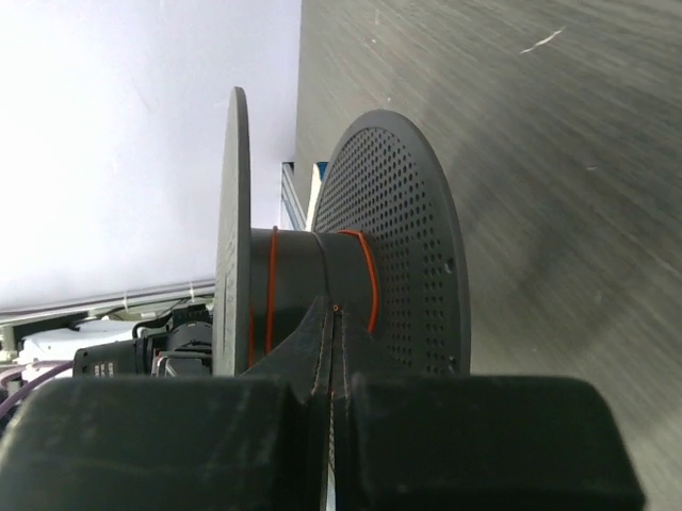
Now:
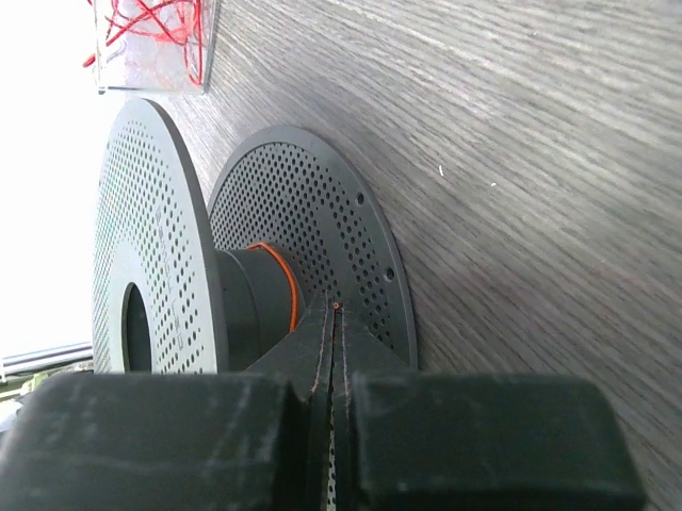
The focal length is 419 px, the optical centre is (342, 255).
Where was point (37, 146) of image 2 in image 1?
[223, 82]
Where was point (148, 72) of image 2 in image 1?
out of view
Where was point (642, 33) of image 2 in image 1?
out of view
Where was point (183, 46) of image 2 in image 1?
out of view
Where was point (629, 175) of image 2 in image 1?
out of view
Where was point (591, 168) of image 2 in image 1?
out of view
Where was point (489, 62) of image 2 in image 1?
out of view
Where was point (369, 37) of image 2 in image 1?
out of view
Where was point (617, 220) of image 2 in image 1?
out of view
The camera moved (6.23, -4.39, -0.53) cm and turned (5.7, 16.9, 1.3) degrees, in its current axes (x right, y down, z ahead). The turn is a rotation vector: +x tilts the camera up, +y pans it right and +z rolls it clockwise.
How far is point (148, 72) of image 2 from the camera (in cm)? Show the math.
Match in image 1: out of view, so can't triangulate
Depth by eye: about 25.5 cm
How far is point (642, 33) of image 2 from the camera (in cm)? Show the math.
Match in image 1: out of view, so can't triangulate
Depth by eye: about 7.9 cm
